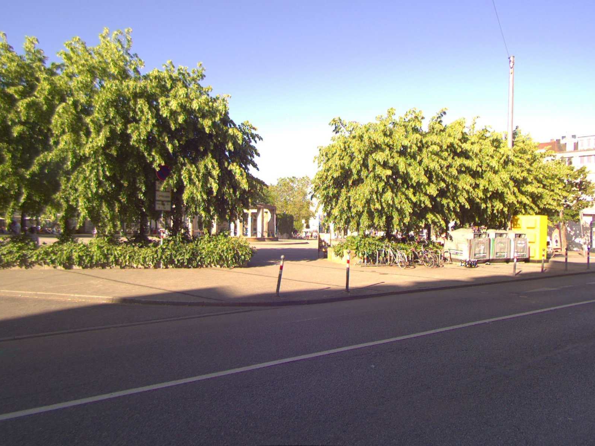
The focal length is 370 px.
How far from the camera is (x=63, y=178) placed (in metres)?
12.0

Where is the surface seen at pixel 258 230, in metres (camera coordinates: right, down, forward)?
(-3.71, 0.65, 34.91)

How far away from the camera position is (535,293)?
30.5ft

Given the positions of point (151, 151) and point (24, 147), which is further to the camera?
point (24, 147)

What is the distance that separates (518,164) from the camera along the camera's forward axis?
820 inches

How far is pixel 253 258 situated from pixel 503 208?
41.9 feet

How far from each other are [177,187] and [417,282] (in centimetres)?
958

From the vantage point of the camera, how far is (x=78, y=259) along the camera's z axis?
1287 cm

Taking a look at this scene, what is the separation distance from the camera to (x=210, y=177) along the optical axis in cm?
1311

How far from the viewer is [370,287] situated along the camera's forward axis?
32.4 ft

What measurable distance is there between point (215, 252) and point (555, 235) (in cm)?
3231

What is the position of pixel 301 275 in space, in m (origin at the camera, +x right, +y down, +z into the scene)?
(0.11, 1.65, 11.87)

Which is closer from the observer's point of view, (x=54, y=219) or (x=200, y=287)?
(x=200, y=287)

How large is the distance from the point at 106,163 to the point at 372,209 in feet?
34.3

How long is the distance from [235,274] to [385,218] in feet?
26.6

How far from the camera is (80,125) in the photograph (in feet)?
38.9

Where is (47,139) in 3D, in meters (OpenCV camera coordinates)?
(-8.17, -2.63, 12.00)

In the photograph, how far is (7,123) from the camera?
11806 millimetres

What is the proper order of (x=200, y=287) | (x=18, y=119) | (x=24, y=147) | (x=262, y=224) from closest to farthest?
(x=200, y=287) → (x=18, y=119) → (x=24, y=147) → (x=262, y=224)

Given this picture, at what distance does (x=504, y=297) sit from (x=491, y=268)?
23.9ft

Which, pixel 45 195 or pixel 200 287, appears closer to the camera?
pixel 200 287

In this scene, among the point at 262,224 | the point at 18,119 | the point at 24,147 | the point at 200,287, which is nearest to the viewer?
the point at 200,287

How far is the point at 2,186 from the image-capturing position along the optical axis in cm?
1186
